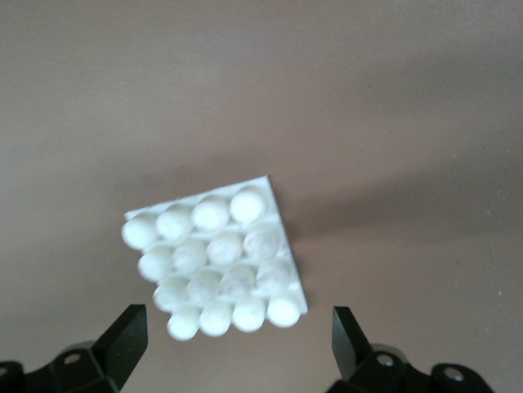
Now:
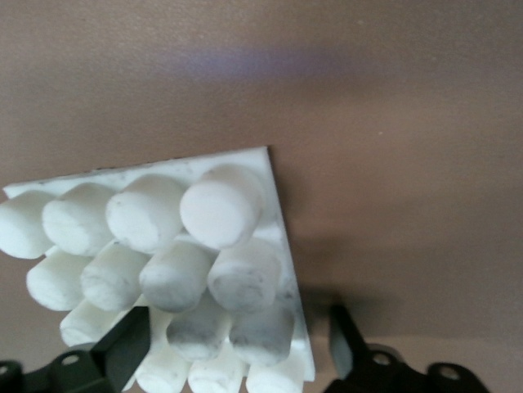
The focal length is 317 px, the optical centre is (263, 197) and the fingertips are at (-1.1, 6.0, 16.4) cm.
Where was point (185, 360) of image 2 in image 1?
[231, 303]
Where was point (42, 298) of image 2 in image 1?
[149, 272]
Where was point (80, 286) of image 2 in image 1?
[172, 260]
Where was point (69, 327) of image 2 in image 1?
[160, 292]
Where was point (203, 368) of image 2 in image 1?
[242, 305]
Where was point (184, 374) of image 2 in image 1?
[230, 314]
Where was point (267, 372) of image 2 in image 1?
[279, 300]
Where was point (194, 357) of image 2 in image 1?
[237, 295]
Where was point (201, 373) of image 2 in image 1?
[241, 308]
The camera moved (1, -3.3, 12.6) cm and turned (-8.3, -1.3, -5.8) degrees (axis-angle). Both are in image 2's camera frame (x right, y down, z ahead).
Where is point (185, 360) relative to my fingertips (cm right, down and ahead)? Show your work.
Same point in image 1: (231, 303)
Lens distortion: small
With the camera's turn undone = (231, 303) rotated by (8.3, 1.3, 5.8) degrees = (231, 251)
Shift in y = 251 - 360 = -109 px
Pixels from centre = 251 - 197 = 54 px
Depth = (focal length * move down - pixels from centre * move ahead) / shift = (317 * (-3.3) - 54 * 12.6) / (-109) = (-1046.1 - 680.4) / (-109) = -1726.5 / (-109) = 15.8 cm
Right of the camera = (x - centre x) * depth / focal length = (185 - 263) * 15.8 / 317 = -3.9 cm
Down from the camera = (y - centre y) * depth / focal length = (360 - 197) * 15.8 / 317 = 8.1 cm
Offset = (right, down, depth) - fingertips = (-3.9, 8.1, 15.8) - (-1.1, 6.0, 16.4) = (-2.8, 2.1, -0.6) cm
Is that point where the fingertips would close? no
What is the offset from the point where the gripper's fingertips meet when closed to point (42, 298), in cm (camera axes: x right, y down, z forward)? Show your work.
Same point in image 1: (149, 272)
Lens distortion: small
With the camera's turn undone = (149, 272) rotated by (8.3, 1.3, 5.8) degrees = (155, 213)
Shift in x = 155 - 42 = 113 px
Pixels from centre = 155 - 263 = -108 px
Depth = (focal length * move right - pixels from centre * move ahead) / shift = (317 * 1 - (-108) * 12.6) / 113 = (317 - (-1360.8)) / 113 = 1677.8 / 113 = 14.8 cm
Right of the camera = (x - centre x) * depth / focal length = (42 - 263) * 14.8 / 317 = -10.3 cm
Down from the camera = (y - centre y) * depth / focal length = (298 - 197) * 14.8 / 317 = 4.7 cm
Offset = (right, down, depth) - fingertips = (-10.3, 4.7, 14.8) - (-1.1, 6.0, 16.4) = (-9.2, -1.3, -1.6) cm
Is that point where the fingertips would close? no
